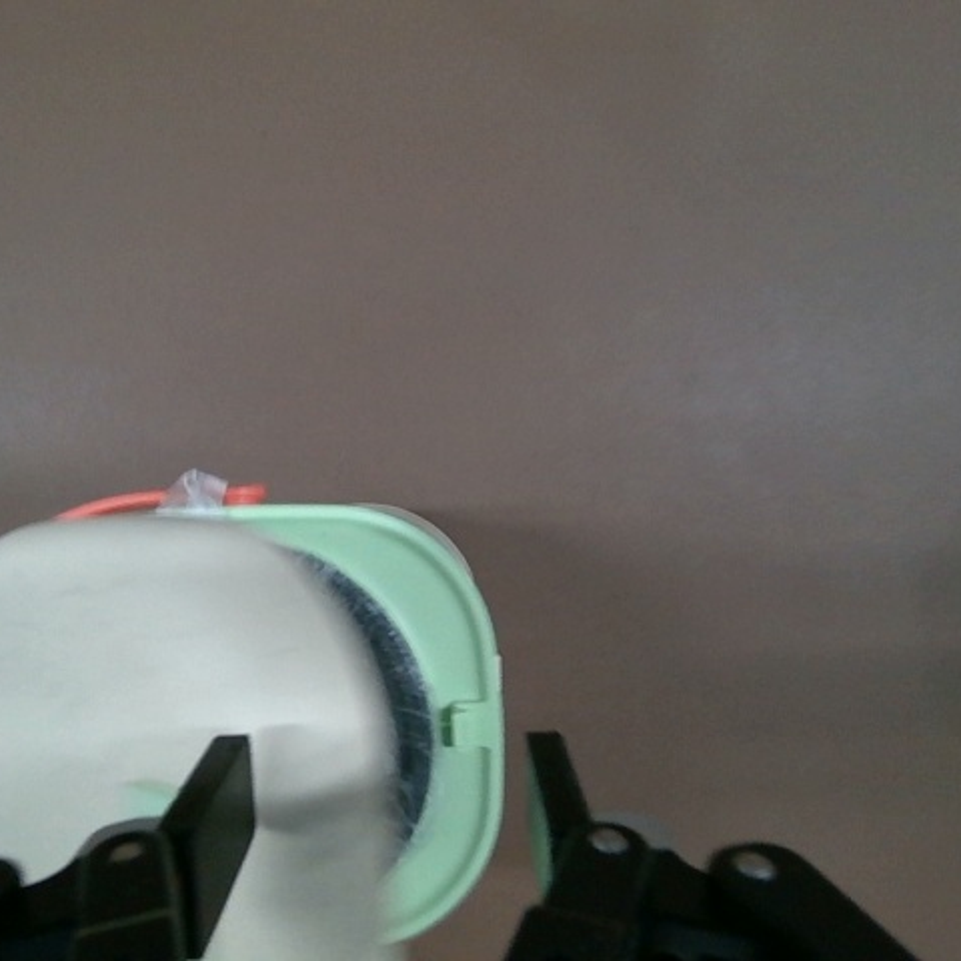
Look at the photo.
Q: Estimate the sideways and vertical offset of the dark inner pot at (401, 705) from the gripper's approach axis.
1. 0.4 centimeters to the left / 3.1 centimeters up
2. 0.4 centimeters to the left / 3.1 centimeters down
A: 2
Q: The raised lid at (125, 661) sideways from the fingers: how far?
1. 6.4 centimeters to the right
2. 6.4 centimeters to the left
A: 2
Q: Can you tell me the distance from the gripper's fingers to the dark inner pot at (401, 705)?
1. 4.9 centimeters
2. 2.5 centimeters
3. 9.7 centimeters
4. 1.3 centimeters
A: 3
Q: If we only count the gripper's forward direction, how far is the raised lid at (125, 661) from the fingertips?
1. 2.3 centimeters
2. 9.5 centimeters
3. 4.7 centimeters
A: 1
